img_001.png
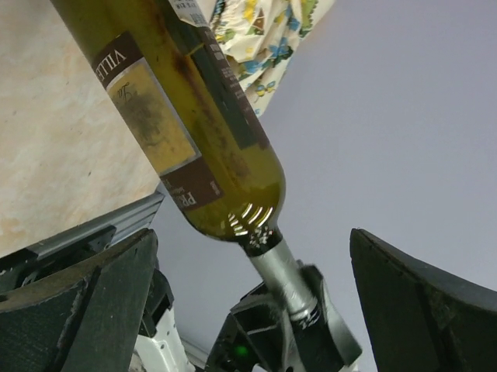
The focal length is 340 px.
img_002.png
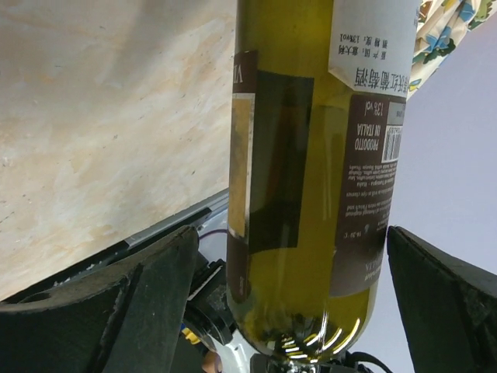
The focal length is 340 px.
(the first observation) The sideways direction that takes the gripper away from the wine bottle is right.
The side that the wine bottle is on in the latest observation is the right.
